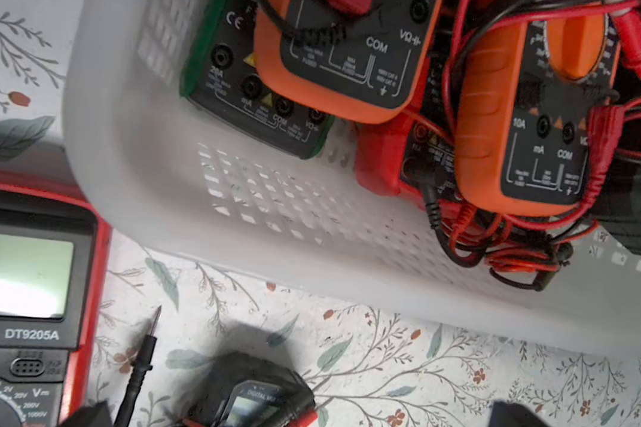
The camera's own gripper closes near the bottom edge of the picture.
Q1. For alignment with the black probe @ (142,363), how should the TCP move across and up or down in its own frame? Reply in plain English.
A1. The gripper should go 8.2 centimetres left and 8.5 centimetres down.

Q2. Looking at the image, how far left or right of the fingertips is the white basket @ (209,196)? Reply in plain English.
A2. 3.0 centimetres left, more or less.

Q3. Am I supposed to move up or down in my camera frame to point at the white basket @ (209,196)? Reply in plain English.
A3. Up, as the camera sees it.

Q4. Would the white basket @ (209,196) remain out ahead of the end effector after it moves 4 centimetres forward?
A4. Yes

